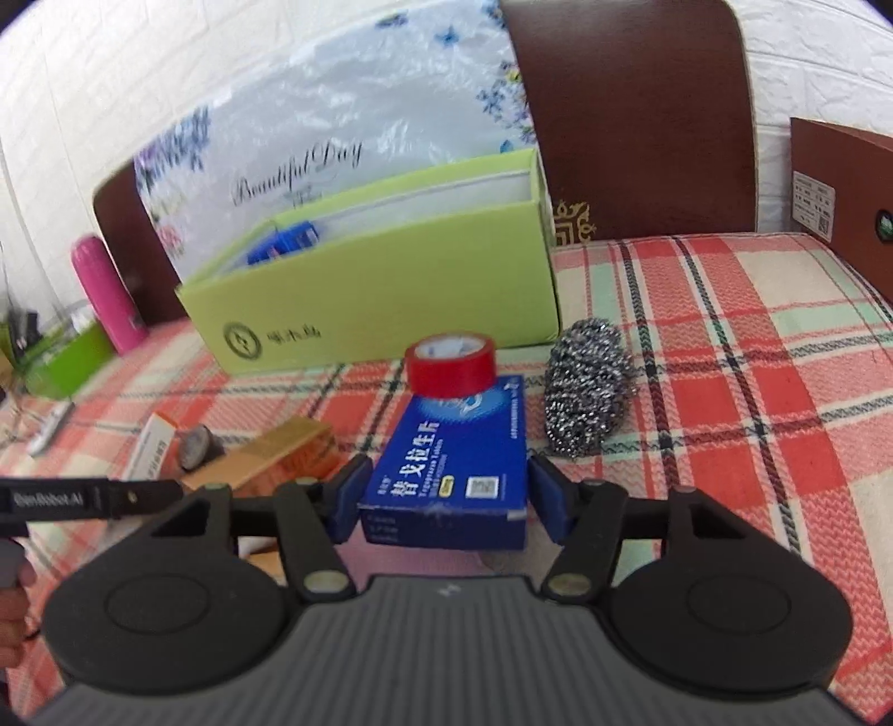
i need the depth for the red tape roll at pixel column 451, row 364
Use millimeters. 157 millimeters, roughly.
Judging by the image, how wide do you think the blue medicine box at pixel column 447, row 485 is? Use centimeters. Around 5 centimeters, I'd say.
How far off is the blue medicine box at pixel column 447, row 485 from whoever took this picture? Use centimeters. The blue medicine box at pixel column 447, row 485 sits about 12 centimeters away.
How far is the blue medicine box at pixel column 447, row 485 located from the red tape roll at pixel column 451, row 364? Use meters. I'd say 0.05 meters.
